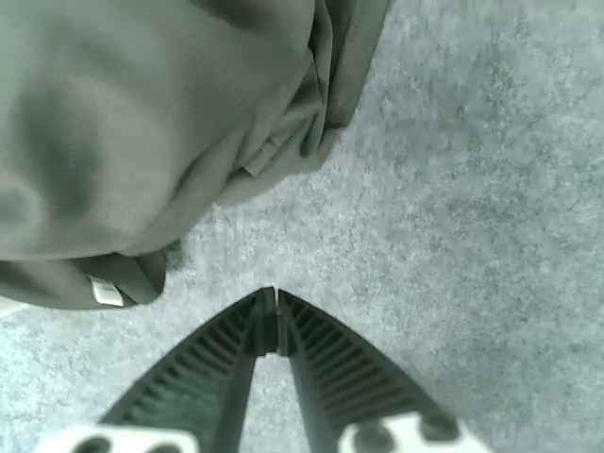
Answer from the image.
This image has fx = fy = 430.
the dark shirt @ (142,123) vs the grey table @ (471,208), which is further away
The grey table.
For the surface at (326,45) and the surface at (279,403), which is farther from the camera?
The surface at (279,403).
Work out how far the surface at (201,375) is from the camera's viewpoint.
Approx. 9.3 cm.
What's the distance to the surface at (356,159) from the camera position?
Approx. 23.4 cm.
